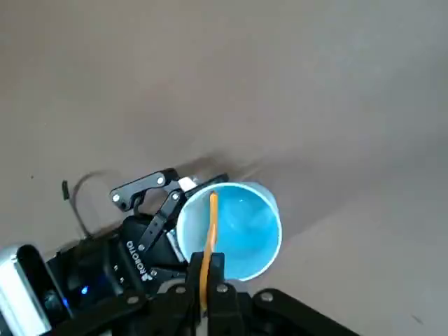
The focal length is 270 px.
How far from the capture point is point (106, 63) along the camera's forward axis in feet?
1.01

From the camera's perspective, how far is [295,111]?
26.3 cm

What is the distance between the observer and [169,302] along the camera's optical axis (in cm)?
9.9

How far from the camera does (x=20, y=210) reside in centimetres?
35.0

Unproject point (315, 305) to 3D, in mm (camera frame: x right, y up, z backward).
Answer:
(91, -137, -270)

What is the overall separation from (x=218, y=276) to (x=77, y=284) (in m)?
0.18

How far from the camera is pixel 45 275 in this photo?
0.20 m

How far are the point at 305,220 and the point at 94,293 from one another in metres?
0.20

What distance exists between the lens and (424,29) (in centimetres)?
23.2

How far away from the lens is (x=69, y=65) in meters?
0.32

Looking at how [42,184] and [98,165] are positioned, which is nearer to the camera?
[98,165]

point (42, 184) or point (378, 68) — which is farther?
point (42, 184)

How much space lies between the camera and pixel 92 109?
31.5cm

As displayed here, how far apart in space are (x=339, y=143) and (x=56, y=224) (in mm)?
345

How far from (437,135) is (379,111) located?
0.05 m

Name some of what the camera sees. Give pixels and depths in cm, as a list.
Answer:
- brush (208, 234): 15.7 cm

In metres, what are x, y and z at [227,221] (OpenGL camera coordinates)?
(0.003, -0.051, -0.265)

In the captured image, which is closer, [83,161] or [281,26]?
[281,26]
